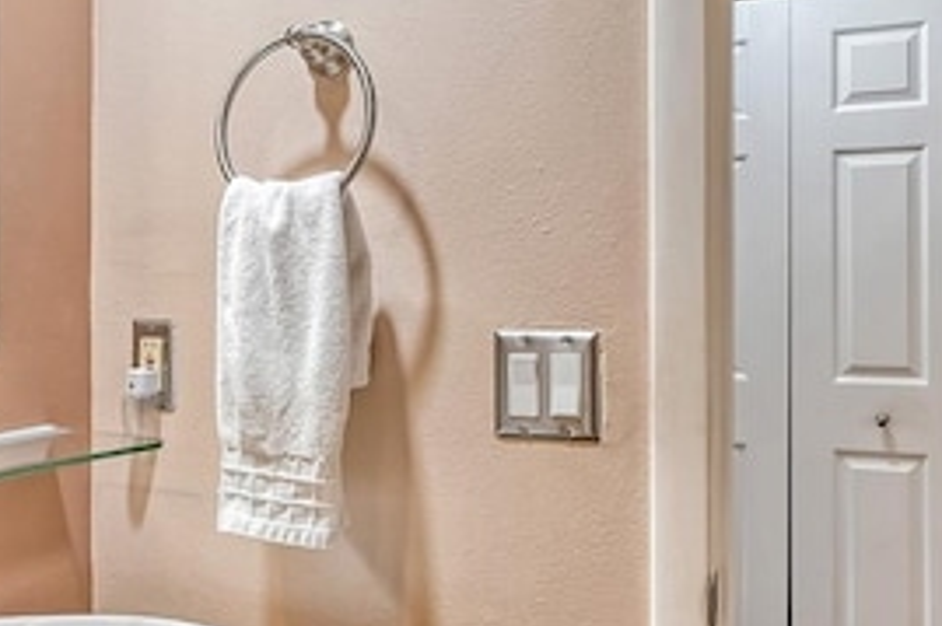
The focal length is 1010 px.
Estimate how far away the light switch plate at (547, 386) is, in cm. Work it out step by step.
Edge pixels: (547, 329), (547, 441)
Actual size ≈ 12.6 cm
Size in pixels = 441 - 329 = 112 px
Depth = focal length · actual size / size in pixels = 1010 · 12.6 / 112 = 113.6 cm
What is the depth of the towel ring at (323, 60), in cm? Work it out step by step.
Edge pixels: (340, 22), (340, 186)
Actual size ≈ 19.8 cm
Size in pixels = 186 - 22 = 164 px
Depth = focal length · actual size / size in pixels = 1010 · 19.8 / 164 = 121.9 cm
